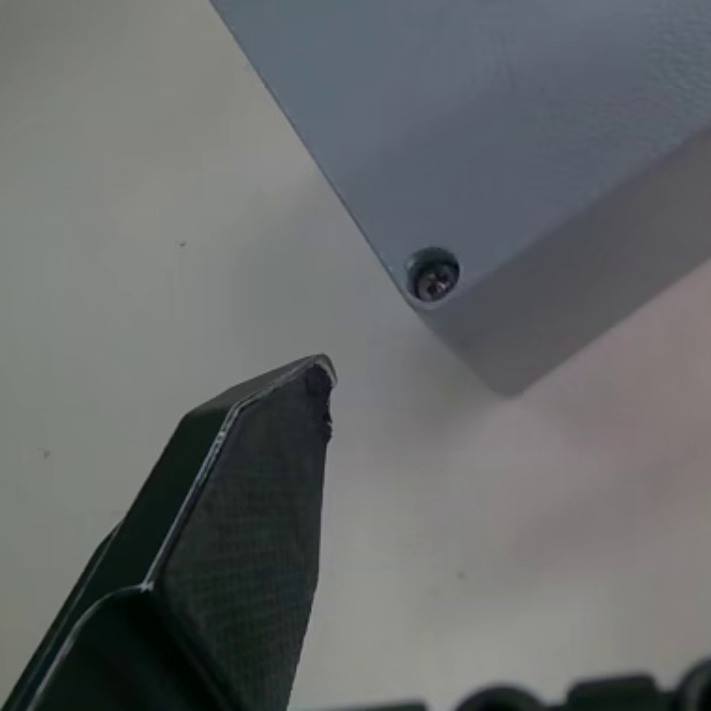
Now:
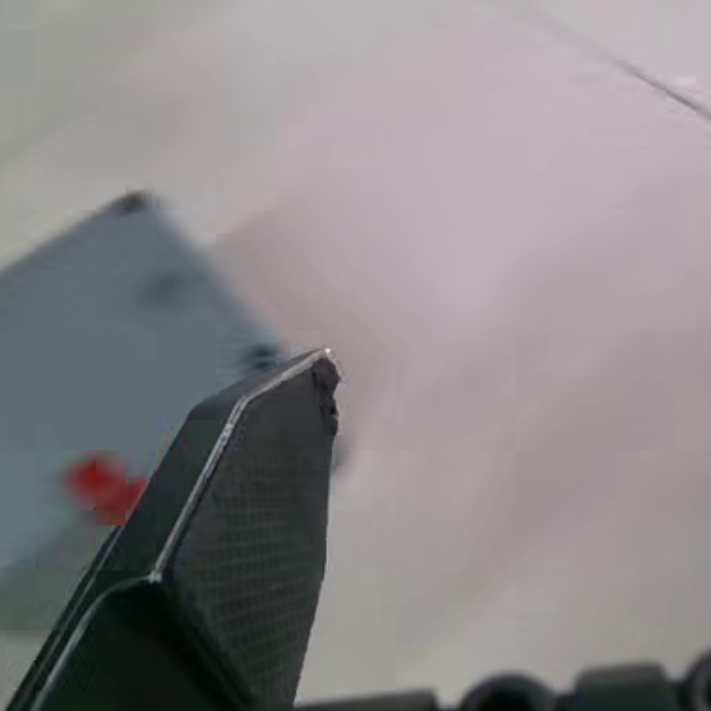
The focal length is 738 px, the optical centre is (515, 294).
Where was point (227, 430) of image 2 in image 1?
on the gripper
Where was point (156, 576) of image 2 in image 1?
on the gripper
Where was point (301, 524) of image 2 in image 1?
on the gripper
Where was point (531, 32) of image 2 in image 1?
out of view
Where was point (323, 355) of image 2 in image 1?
on the gripper
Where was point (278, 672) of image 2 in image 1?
on the gripper
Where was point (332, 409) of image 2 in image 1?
on the gripper
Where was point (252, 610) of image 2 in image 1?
on the gripper
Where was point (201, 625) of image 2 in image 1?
on the gripper
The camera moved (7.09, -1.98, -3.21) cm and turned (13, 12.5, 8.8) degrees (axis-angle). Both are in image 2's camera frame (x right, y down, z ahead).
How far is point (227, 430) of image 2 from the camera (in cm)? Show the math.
Same point in image 1: it moves with the camera, so can't triangulate
Depth by eye ≈ 7.3 cm
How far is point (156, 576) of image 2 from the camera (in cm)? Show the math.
Same point in image 1: it moves with the camera, so can't triangulate
Depth by eye ≈ 5.8 cm
